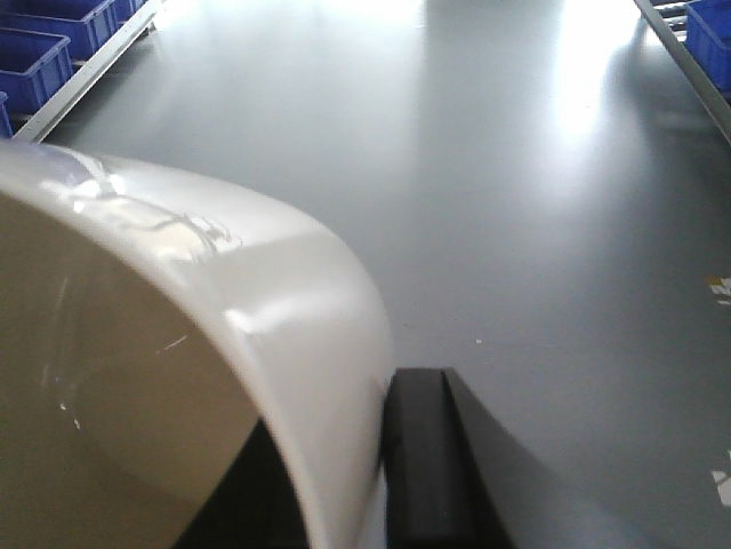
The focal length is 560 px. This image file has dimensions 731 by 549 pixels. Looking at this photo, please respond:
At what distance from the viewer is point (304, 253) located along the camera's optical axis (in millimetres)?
112

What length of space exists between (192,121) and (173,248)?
242.0 centimetres

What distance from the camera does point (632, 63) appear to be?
2346 mm

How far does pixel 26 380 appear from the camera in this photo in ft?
0.540

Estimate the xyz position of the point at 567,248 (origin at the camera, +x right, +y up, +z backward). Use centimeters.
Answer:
(57.7, 1.7, -157.6)

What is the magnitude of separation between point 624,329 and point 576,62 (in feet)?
4.856

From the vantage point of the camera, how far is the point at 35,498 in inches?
6.35

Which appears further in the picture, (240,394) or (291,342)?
(240,394)

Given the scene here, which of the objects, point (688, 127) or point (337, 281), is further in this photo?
point (688, 127)

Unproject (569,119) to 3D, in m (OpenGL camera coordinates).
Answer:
(0.767, 0.499, -2.078)

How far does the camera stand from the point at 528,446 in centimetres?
115.5

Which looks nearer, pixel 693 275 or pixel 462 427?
pixel 462 427

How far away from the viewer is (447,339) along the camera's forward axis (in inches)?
54.57

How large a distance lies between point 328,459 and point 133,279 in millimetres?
99

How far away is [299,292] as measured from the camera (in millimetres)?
97

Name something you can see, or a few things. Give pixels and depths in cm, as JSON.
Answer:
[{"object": "bin", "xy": [171, 344], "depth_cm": 16.8}]

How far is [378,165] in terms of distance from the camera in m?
1.984
